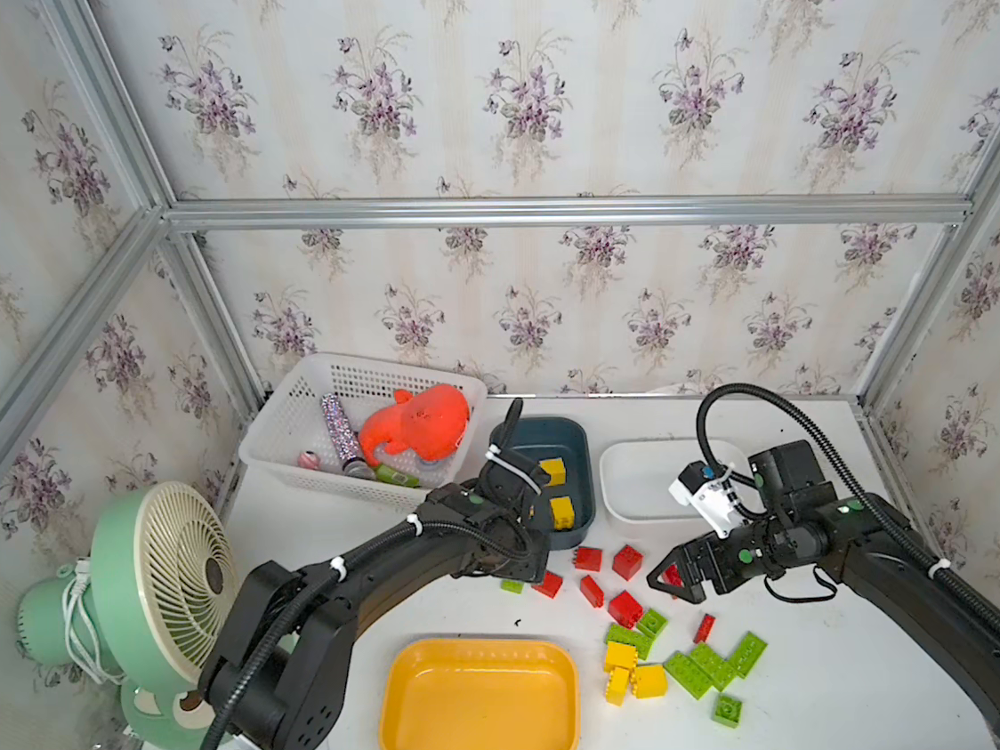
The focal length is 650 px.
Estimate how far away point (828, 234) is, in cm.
105.5
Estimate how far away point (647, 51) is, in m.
0.881
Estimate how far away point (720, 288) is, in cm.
114.7
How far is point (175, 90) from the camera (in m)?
0.901
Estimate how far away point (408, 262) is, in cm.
110.2
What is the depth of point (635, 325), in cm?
119.5
